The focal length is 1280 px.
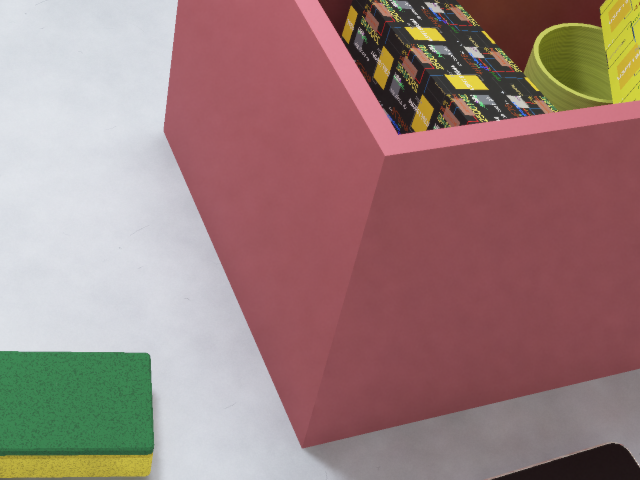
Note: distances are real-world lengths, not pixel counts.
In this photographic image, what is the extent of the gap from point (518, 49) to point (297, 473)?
37.4cm

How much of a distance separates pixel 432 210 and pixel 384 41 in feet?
0.68

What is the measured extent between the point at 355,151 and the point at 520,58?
0.38m

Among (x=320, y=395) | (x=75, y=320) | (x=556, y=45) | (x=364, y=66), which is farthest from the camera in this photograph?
(x=556, y=45)

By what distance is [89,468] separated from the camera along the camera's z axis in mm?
658

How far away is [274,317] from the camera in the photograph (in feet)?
2.32

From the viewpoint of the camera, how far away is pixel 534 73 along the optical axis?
0.81m

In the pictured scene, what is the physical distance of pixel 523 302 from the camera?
0.67 m

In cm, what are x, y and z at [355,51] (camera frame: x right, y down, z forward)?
(2.2, -11.7, 79.6)

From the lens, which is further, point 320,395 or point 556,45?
point 556,45

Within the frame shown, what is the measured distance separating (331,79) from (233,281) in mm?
215

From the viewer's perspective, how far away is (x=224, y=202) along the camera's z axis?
2.485ft

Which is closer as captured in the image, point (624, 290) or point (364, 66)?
point (624, 290)

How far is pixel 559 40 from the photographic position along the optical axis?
2.771 ft

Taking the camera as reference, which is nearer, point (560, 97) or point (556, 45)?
point (560, 97)

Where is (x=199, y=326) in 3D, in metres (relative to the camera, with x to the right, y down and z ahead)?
(-0.070, 0.050, 0.747)

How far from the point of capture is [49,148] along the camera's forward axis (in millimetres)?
826

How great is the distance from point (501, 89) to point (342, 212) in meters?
0.18

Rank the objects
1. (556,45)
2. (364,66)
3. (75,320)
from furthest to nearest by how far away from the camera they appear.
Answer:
(556,45) → (364,66) → (75,320)

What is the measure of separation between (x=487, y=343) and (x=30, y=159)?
1.048 ft

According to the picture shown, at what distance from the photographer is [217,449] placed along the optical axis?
691 millimetres

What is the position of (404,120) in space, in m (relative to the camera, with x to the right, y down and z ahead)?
(0.049, -0.069, 0.745)

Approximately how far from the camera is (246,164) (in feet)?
2.33
